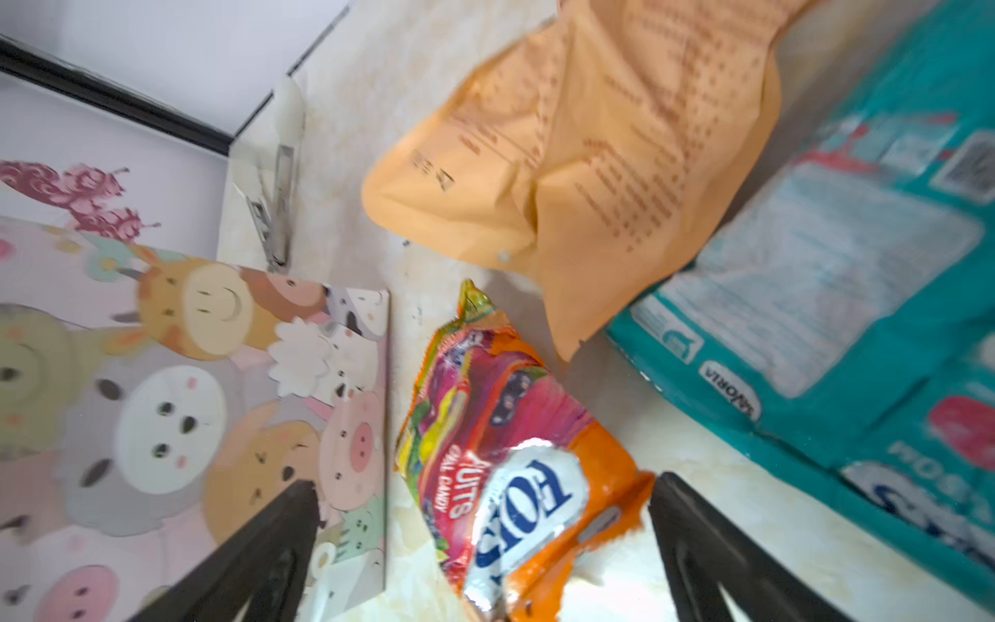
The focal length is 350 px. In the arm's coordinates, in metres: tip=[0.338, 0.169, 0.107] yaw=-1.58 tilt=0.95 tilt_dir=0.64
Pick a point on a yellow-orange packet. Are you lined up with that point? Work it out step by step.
Yellow-orange packet: pixel (526, 486)
Going straight down, the gripper lands at: (541, 471)
Gap right in the picture ≈ -0.007 m
Gap up in the picture ≈ -0.006 m
Picture right, in the arm's axes = (cos(yaw), sin(yaw)) = (cos(-1.58), sin(-1.58)) = (-0.009, -1.000)
Picture up, in the arm's axes = (-sin(yaw), cos(yaw)) = (1.000, -0.009)
Move = gap right × picture right + gap up × picture up = -0.007 × (-0.009, -1.000) + (-0.006) × (1.000, -0.009) = (-0.006, 0.007) m
Target = tip + move = (0.338, 0.169) + (-0.006, 0.007) = (0.332, 0.176) m
Length of the move = √((-0.006)² + 0.007²) = 0.009 m
Lined up (within 0.02 m)? 0.009 < 0.02, so yes
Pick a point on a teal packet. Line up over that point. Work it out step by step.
Teal packet: pixel (810, 340)
Going straight down, the gripper lands at: (541, 471)
Gap right in the picture ≈ 0.075 m
Gap up in the picture ≈ 0.038 m
Picture right, in the arm's axes = (cos(yaw), sin(yaw)) = (cos(-1.58), sin(-1.58)) = (-0.009, -1.000)
Picture up, in the arm's axes = (-sin(yaw), cos(yaw)) = (1.000, -0.009)
Move = gap right × picture right + gap up × picture up = 0.075 × (-0.009, -1.000) + 0.038 × (1.000, -0.009) = (0.037, -0.075) m
Target = tip + move = (0.338, 0.169) + (0.037, -0.075) = (0.375, 0.094) m
Length of the move = √(0.037² + (-0.075)²) = 0.084 m
Already lined up (within 0.02 m)? 0.084 ≥ 0.02, so no
